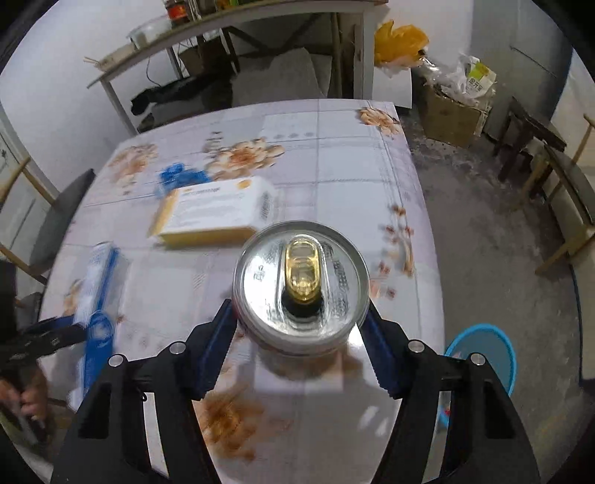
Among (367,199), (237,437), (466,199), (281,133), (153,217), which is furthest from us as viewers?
(466,199)

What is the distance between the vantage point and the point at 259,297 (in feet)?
0.268

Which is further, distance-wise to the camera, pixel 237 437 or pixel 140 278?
pixel 140 278

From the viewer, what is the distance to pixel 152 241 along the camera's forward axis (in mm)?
251

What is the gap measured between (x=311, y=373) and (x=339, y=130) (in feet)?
1.067

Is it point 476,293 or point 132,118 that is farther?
point 132,118

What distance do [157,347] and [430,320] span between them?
0.854 feet

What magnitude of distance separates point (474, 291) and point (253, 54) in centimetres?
172.7

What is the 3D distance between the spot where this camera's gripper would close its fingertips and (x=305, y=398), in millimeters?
83

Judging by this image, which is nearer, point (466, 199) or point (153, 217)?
point (153, 217)

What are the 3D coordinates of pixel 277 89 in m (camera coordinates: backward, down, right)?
(-0.953, -0.787, -0.085)

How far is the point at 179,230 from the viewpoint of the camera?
0.213 m

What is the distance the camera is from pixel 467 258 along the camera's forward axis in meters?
0.660

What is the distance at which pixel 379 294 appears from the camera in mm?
184

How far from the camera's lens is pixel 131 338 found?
0.607 feet

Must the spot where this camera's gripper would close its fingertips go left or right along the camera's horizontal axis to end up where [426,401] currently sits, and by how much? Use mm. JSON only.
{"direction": "right", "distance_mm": 36}

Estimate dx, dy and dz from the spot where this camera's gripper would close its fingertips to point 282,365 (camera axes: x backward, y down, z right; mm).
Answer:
(-35, 59, -10)

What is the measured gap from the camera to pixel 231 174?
294 mm

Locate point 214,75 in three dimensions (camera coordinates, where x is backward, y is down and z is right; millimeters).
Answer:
(-824, -821, -388)

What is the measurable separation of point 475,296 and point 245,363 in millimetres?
782

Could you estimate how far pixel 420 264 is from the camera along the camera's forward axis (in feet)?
0.657

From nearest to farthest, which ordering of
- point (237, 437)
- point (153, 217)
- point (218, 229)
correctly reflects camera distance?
1. point (237, 437)
2. point (218, 229)
3. point (153, 217)

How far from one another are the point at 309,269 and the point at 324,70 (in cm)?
125.8

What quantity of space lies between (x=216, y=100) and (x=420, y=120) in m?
1.183

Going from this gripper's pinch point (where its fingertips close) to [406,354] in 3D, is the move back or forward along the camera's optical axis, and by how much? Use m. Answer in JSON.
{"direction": "back", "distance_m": 0.062}

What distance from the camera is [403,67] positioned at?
956 mm

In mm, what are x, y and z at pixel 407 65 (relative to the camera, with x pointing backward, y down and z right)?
(-947, -1108, 691)
